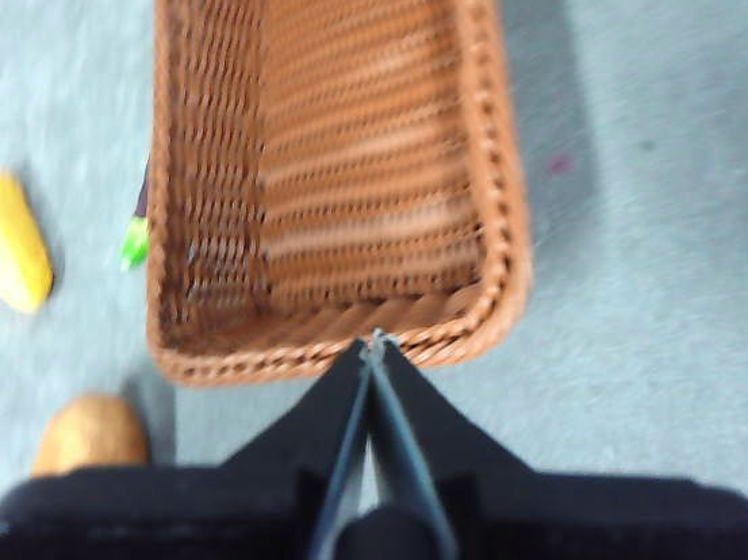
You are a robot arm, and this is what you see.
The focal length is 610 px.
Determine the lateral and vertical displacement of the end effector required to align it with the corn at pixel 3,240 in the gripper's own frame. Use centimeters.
Move the gripper 26 centimeters to the left and 9 centimeters down.
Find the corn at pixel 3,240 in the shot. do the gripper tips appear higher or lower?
The gripper tips are lower in the shot.
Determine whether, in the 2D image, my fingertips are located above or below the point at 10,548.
In the 2D image, the fingertips are above the point at 10,548.
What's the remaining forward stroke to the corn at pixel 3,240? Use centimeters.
Roughly 29 centimeters ahead of the tips.
